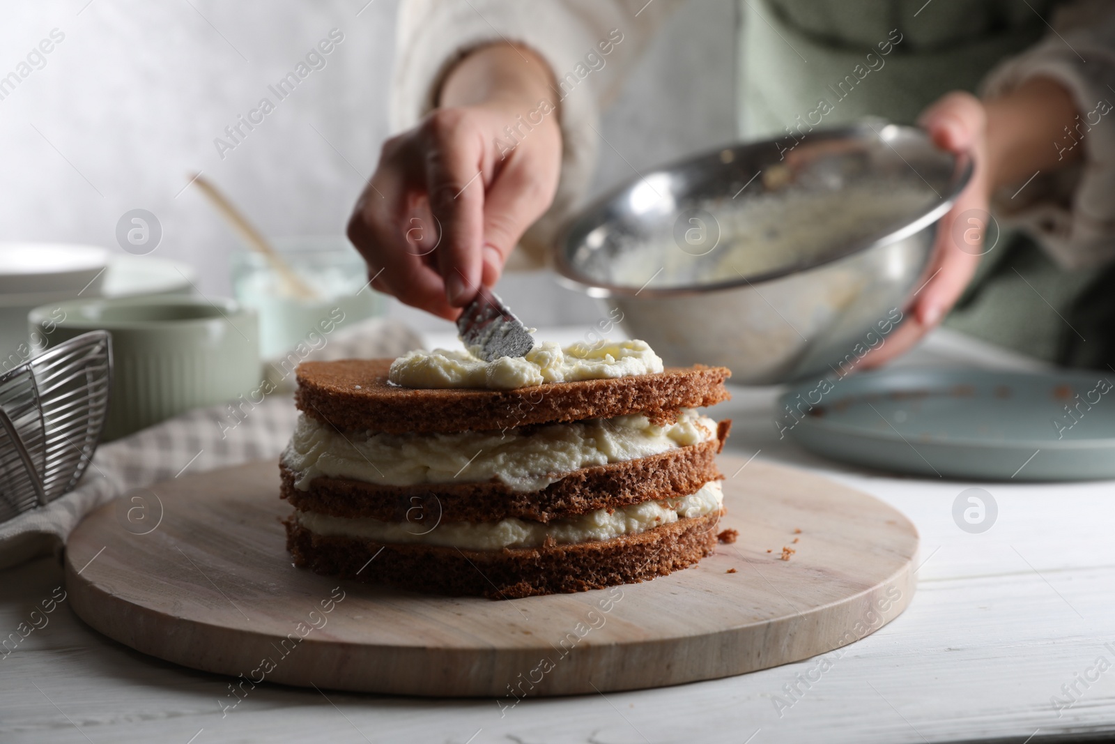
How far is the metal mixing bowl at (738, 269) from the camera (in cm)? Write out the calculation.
Opposite edges: (555, 256), (969, 181)
Actual size: about 23.6 cm
Apparent size = sqrt((969 - 555)^2 + (256 - 181)^2) = 421 px
Focal length: about 2220 px
Distance from the camera = focal length * actual size / apparent size = 2220 * 23.6 / 421 = 124.4 cm
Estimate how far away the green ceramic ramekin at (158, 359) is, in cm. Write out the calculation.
Opposite edges: (30, 354), (258, 338)
Actual size: about 11.9 cm
Apparent size = sqrt((258 - 30)^2 + (354 - 338)^2) = 229 px
Distance from the camera = focal length * actual size / apparent size = 2220 * 11.9 / 229 = 115.4 cm
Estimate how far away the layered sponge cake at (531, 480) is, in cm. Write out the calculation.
Opposite edges: (279, 469), (721, 477)
Actual size: about 19.4 cm
Apparent size = sqrt((721 - 279)^2 + (477 - 469)^2) = 442 px
Distance from the camera = focal length * actual size / apparent size = 2220 * 19.4 / 442 = 97.4 cm
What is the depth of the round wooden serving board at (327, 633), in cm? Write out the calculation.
Opposite edges: (63, 580), (916, 569)
Actual size: about 36.0 cm
Apparent size = sqrt((916 - 63)^2 + (580 - 569)^2) = 853 px
Distance from the camera = focal length * actual size / apparent size = 2220 * 36.0 / 853 = 93.7 cm
